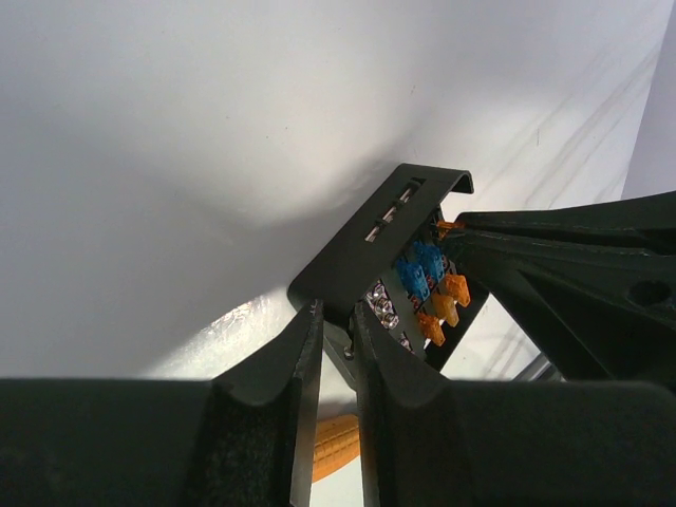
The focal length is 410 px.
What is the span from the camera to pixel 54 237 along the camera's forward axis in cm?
10.0

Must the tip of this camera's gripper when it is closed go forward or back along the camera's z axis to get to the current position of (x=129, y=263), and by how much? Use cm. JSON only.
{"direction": "back", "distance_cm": 3.5}

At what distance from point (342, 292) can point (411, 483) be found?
0.102 metres

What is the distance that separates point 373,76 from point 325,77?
0.084ft

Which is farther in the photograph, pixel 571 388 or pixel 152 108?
pixel 152 108

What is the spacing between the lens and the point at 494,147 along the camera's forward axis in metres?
0.250

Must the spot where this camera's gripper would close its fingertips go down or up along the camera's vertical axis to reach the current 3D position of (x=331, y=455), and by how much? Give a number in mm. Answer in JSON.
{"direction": "down", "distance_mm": 70}

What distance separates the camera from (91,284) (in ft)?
0.358

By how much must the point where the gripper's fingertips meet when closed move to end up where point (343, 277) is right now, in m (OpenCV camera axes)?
(0.008, -0.010, 0.004)

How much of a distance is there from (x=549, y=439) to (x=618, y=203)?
13.1 cm

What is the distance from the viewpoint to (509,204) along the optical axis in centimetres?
29.0

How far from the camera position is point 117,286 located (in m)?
0.114

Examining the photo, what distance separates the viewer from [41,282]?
0.101 meters

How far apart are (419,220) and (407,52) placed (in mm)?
73

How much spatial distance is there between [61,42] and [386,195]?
0.394 feet

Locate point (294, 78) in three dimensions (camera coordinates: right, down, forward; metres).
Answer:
(-0.015, -0.059, 0.137)

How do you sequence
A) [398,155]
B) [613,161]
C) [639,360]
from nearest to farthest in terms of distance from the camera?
[639,360] → [398,155] → [613,161]

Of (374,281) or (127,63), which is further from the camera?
(374,281)

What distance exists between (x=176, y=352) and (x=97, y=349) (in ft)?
0.079

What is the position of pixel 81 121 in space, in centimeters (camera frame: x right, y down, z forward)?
(-6.2, -3.2, 9.8)

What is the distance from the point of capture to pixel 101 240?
10.8 centimetres

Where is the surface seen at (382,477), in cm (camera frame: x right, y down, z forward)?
(0.7, 3.5, 6.4)

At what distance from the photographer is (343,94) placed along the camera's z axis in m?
0.154

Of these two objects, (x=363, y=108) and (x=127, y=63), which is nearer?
(x=127, y=63)

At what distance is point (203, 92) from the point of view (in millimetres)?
117

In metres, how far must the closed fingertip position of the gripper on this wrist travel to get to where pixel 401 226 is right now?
0.044

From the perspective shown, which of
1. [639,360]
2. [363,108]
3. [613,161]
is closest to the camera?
[639,360]
